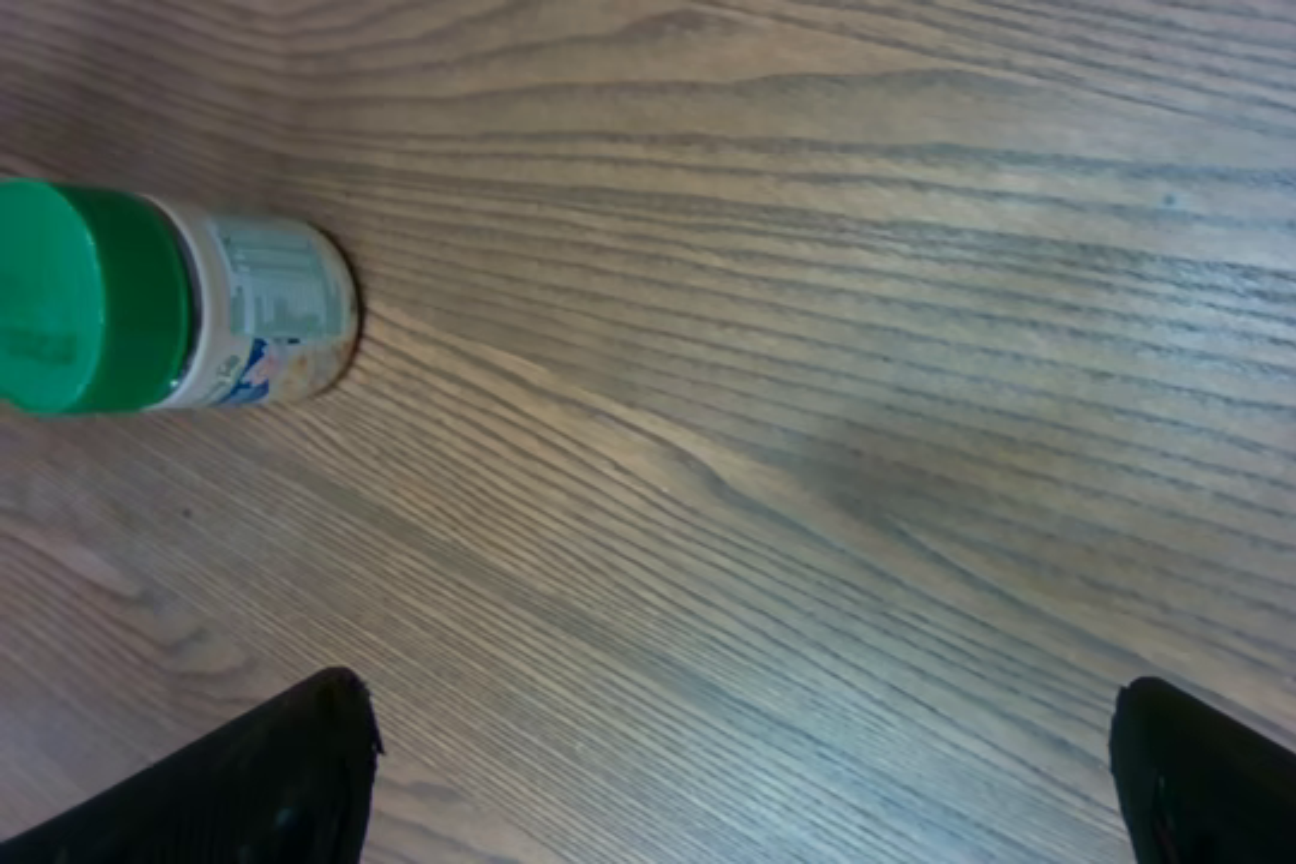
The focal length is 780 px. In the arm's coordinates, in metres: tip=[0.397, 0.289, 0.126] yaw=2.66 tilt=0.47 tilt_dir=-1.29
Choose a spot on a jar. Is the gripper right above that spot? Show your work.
Jar: pixel (178, 308)
Spot straight below the gripper: (919, 511)
Gap right in the picture ≈ -0.203 m
Gap up in the picture ≈ 0.056 m
Picture right, in the arm's axes = (cos(yaw), sin(yaw)) = (cos(2.66), sin(2.66)) = (-0.886, 0.463)
Picture up, in the arm's axes = (-sin(yaw), cos(yaw)) = (-0.463, -0.886)
Move = gap right × picture right + gap up × picture up = -0.203 × (-0.886, 0.463) + 0.056 × (-0.463, -0.886) = (0.154, -0.144) m
Target = tip + move = (0.397, 0.289) + (0.154, -0.144) = (0.551, 0.145) m
Distance to move = √(0.154² + (-0.144)²) = 0.211 m
Lined up (within 0.02 m)? 0.211 ≥ 0.02, so no
